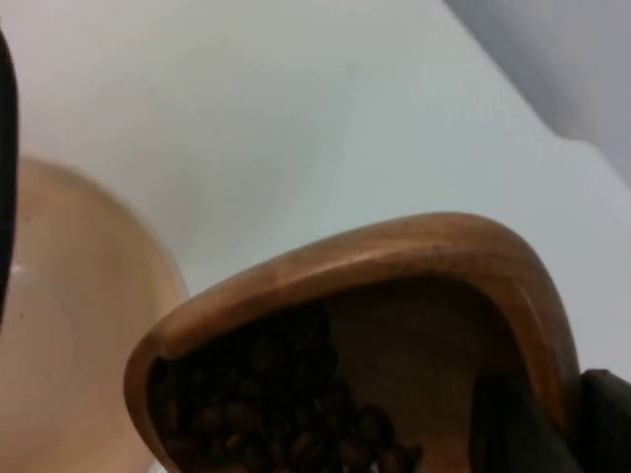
Estimate how far from the lens the bowl seen at (70,325) is. No need to be exact.
339 millimetres
camera-to-pixel (197,110) minus camera-to-pixel (270,355)? No need to be exact.
273 millimetres
How far off is pixel (109,127) from whoever took this picture? No need to be exact.
363 millimetres
Please give distance of pixel (461,339) from the bowl seen at (70,325). No need to be exact.
280 millimetres
Estimate the camera's range to pixel (619,271). No need to be exact.
562 millimetres
i need the depth for pixel (496,72)
No need to be exact.
524 millimetres
Seen from the camera, which is farther off, pixel (209,258) or pixel (461,339)?
pixel (209,258)
